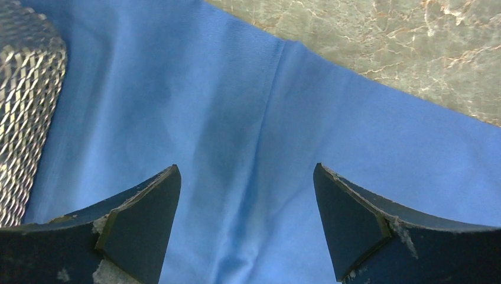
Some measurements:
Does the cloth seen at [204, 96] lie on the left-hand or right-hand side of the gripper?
left

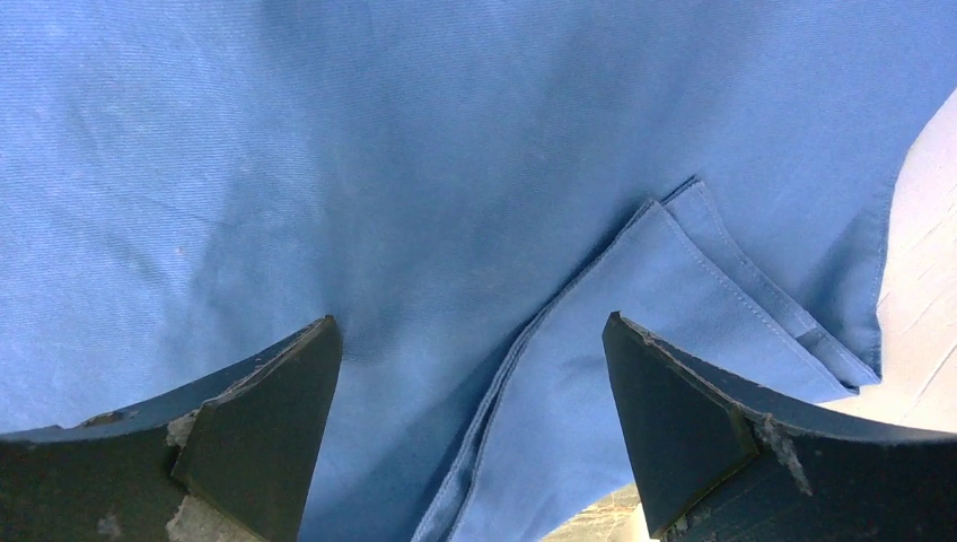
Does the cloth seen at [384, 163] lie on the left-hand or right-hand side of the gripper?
left

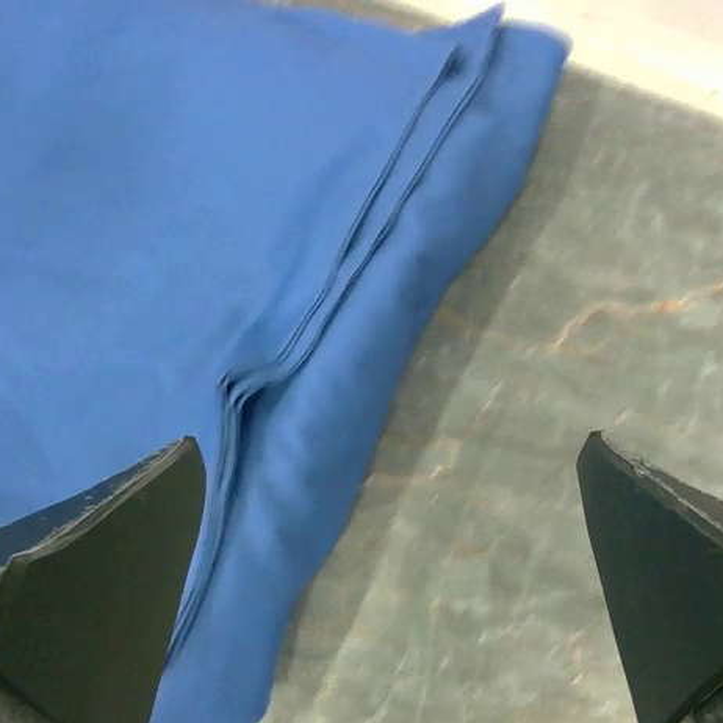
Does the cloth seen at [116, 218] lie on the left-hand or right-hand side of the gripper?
left

